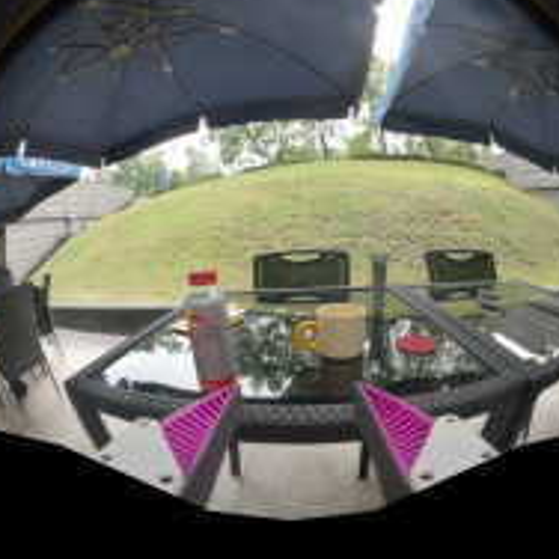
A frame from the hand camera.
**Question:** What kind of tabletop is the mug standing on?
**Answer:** A dark, reflective glass tabletop

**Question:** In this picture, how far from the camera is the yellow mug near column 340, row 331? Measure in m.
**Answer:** 0.42 m

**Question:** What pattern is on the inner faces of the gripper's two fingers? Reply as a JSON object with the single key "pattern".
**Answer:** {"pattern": "stripes"}

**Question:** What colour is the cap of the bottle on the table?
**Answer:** Red

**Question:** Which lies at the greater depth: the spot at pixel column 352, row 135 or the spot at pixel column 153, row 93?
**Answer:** the spot at pixel column 352, row 135

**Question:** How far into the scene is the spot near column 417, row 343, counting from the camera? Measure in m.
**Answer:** 0.45 m

